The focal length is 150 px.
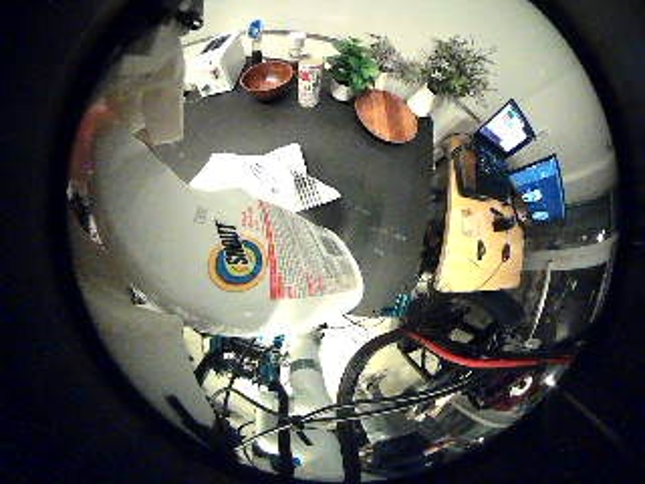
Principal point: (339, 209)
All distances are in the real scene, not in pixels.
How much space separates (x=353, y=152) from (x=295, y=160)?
19.2 cm

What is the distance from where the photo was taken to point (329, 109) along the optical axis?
0.491 meters

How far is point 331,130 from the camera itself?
478 mm

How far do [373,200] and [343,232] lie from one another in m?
0.139

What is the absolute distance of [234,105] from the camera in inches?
16.26

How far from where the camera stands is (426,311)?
104.1 centimetres

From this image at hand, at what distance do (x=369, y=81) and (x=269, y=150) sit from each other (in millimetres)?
389

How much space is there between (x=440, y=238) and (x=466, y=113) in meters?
0.918

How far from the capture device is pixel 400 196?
492mm

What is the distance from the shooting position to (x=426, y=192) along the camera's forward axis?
521 mm

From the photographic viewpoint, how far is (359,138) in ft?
1.629

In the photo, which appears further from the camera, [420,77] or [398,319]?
[398,319]

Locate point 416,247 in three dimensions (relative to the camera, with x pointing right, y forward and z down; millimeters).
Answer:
(249, 475, 145)

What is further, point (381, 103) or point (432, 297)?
point (432, 297)

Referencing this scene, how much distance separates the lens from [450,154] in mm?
621

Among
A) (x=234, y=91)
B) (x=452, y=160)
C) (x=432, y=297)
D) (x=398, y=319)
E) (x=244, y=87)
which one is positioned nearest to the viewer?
(x=244, y=87)

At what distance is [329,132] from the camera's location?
1.559ft

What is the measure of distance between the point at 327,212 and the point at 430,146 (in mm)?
521

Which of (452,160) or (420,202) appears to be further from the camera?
(452,160)

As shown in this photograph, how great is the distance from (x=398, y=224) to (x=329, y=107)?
1.567ft

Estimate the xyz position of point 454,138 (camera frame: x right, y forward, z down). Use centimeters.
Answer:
(59.2, 64.8, -35.4)

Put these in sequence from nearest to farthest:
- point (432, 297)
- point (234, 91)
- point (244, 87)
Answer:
point (244, 87) < point (234, 91) < point (432, 297)

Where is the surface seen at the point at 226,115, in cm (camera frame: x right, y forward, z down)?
(-41.7, 40.1, -31.7)
